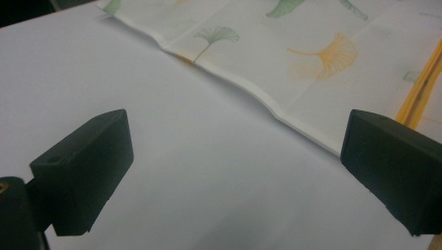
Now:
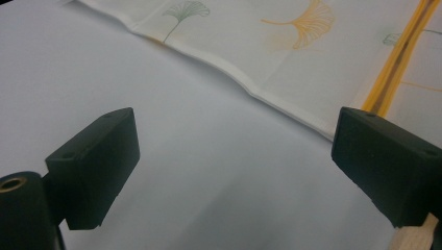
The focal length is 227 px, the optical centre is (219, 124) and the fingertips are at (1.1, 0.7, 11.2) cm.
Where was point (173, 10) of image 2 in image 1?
[204, 33]
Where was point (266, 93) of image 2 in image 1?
[291, 117]
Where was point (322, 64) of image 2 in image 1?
[346, 95]
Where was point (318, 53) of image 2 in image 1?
[342, 84]
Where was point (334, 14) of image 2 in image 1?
[357, 49]
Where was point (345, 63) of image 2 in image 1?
[367, 95]
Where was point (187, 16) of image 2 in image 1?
[217, 39]
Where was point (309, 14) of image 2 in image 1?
[333, 47]
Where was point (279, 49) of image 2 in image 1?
[304, 77]
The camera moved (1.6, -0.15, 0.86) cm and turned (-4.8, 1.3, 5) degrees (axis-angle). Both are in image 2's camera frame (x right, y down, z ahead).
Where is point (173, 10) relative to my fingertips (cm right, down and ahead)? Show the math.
Match in image 1: (204, 33)
Lens distortion: small
Without the rotation = (204, 33) rotated by (4.8, -1.3, -5) degrees = (189, 12)
Shift in x = 189 - 173 = 16 px
Pixels from centre = 189 - 219 = -30 px
Depth = (focal length × move right - pixels from centre × move ahead) / shift = (227 × 1.6 - (-30) × 0.86) / 16 = (363.2 - (-25.8)) / 16 = 389 / 16 = 24.3 cm
Right of the camera = (x - centre x) × depth / focal length = (173 - 219) × 24.3 / 227 = -4.9 cm
Down from the camera = (y - centre y) × depth / focal length = (10 - 124) × 24.3 / 227 = -12.2 cm
Offset = (right, down, depth) - fingertips = (-4.9, -12.2, 24.3) - (1.1, 0.7, 11.2) = (-6.0, -12.9, 13.1) cm
Is that point where the fingertips would close? no
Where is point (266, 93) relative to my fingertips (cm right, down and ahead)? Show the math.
Match in image 1: (291, 117)
Lens distortion: small
Without the rotation = (291, 117) rotated by (4.8, -1.3, -5) degrees = (284, 92)
Shift in x = 284 - 266 = 18 px
Pixels from centre = 284 - 219 = 65 px
Depth = (focal length × move right - pixels from centre × move ahead) / shift = (227 × 1.6 - 65 × 0.86) / 18 = (363.2 - 55.9) / 18 = 307.3 / 18 = 17.1 cm
Right of the camera = (x - centre x) × depth / focal length = (266 - 219) × 17.1 / 227 = 3.5 cm
Down from the camera = (y - centre y) × depth / focal length = (93 - 124) × 17.1 / 227 = -2.3 cm
Offset = (right, down, depth) - fingertips = (3.5, -2.3, 17.1) - (1.1, 0.7, 11.2) = (2.4, -3.0, 5.9) cm
Is that point where the fingertips would close? no
